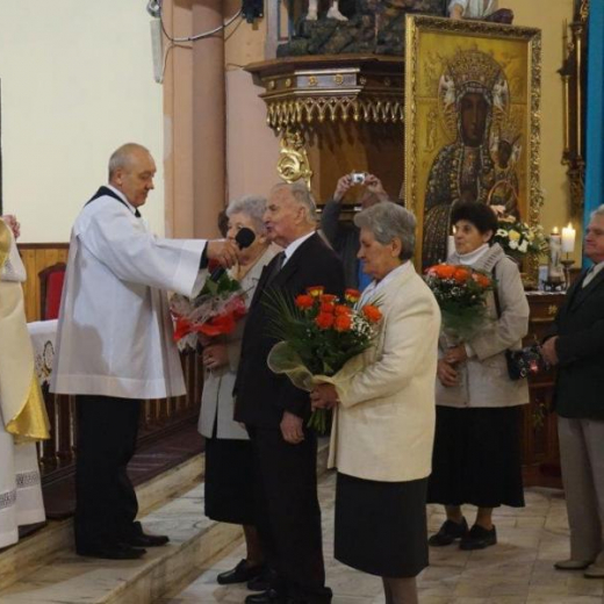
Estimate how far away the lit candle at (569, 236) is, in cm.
754.7
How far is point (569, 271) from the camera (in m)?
7.740
